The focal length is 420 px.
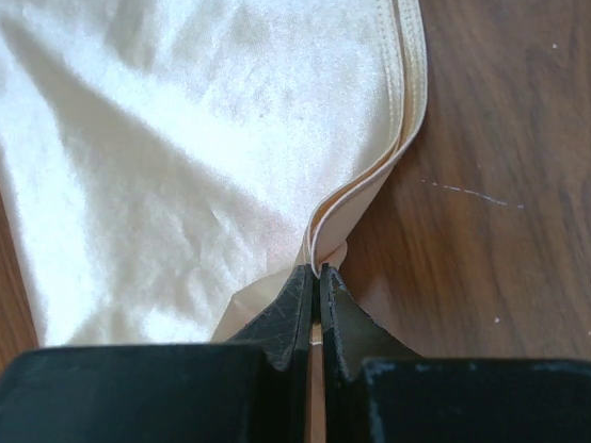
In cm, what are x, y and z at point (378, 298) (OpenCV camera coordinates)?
(4.0, 3.7, 20.1)

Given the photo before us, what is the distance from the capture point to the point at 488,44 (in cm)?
17.1

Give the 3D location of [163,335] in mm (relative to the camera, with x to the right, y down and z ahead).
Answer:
(-75, 66, 244)

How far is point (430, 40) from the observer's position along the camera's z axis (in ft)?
0.587

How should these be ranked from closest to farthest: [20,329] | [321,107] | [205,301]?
1. [321,107]
2. [205,301]
3. [20,329]

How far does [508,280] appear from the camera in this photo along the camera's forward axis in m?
0.180

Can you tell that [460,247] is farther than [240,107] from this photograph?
No

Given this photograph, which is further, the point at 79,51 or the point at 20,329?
the point at 20,329

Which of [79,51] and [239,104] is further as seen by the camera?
[79,51]

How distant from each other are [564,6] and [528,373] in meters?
0.185

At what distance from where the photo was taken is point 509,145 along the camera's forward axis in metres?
0.173

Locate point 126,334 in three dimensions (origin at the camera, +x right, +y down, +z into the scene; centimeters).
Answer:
(-10.0, 6.7, 25.4)

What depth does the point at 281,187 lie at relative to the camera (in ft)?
0.685

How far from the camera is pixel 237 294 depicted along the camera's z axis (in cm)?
22.2

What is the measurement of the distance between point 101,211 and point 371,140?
16.1cm

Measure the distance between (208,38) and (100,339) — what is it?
187 mm

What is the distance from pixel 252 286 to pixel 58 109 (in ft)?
0.508

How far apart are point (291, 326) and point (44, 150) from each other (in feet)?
0.764

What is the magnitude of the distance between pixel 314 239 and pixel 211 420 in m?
0.123

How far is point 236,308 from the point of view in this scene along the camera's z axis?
221mm

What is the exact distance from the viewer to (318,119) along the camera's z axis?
199 millimetres

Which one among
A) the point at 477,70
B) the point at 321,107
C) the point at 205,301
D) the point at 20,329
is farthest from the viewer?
the point at 20,329

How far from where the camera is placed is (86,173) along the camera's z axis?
0.249 m
